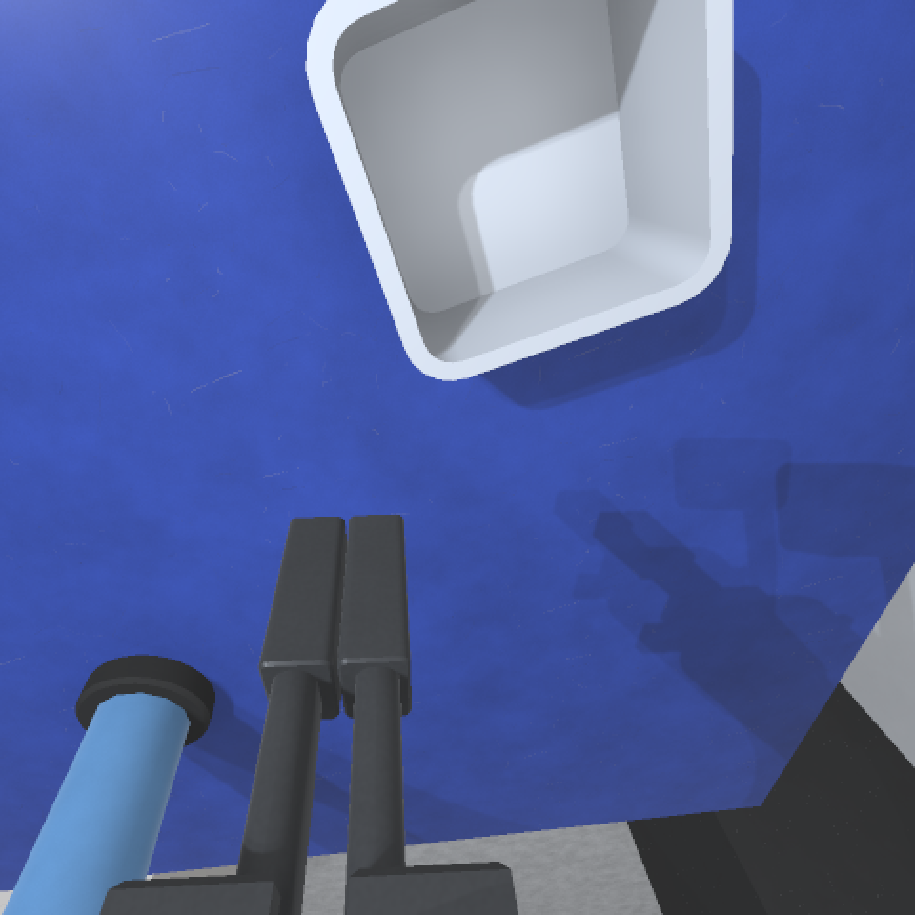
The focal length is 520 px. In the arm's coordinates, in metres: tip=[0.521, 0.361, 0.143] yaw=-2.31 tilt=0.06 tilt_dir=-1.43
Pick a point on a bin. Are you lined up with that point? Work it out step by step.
Bin: pixel (528, 162)
Going straight down, the gripper lands at: (356, 316)
Offset right in the picture ≈ 0.075 m
Offset up in the picture ≈ 0.062 m
Picture right, in the arm's axes = (cos(yaw), sin(yaw)) = (cos(-2.31), sin(-2.31)) = (-0.674, -0.739)
Picture up, in the arm's axes = (-sin(yaw), cos(yaw)) = (0.739, -0.674)
Move = offset right × picture right + offset up × picture up = 0.075 × (-0.674, -0.739) + 0.062 × (0.739, -0.674) = (-0.005, -0.097) m
Target = tip + move = (0.521, 0.361) + (-0.005, -0.097) = (0.516, 0.264) m
Distance to move = √((-0.005)² + (-0.097)²) = 0.097 m
Lined up (within 0.02 m)? 0.097 ≥ 0.02, so no
